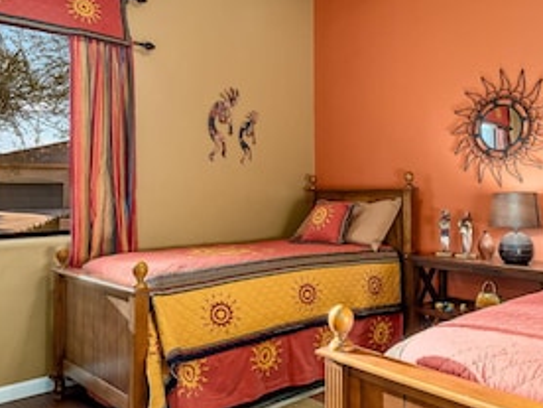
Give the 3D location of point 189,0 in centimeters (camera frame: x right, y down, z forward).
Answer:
(-58, -149, 395)

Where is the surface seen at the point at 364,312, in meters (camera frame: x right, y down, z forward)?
(0.61, 0.69, 3.43)

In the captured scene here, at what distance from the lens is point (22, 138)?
11.3 feet

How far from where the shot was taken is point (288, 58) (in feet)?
14.9

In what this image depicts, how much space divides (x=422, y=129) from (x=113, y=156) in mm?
2133

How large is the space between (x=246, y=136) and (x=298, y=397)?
80.0 inches

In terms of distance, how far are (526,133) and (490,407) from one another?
8.21 ft

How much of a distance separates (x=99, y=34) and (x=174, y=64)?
1.84 ft

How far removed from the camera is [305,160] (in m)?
4.68

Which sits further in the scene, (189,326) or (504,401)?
(189,326)

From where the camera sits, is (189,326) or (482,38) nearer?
(189,326)

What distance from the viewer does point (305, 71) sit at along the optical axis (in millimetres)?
4674

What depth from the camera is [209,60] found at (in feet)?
13.3

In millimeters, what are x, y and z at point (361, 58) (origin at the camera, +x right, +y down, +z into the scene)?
(744, -1192, 4272)

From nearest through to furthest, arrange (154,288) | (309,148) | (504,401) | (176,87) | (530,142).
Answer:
(504,401)
(154,288)
(530,142)
(176,87)
(309,148)

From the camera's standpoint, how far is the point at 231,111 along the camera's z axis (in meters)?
4.17

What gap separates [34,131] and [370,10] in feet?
8.52

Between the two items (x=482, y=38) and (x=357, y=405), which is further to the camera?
(x=482, y=38)

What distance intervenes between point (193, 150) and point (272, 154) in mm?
748

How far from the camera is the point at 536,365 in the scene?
3.97 feet

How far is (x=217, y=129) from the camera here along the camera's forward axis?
4092mm

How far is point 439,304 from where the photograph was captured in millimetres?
3439

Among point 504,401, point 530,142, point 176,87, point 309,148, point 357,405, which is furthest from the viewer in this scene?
point 309,148
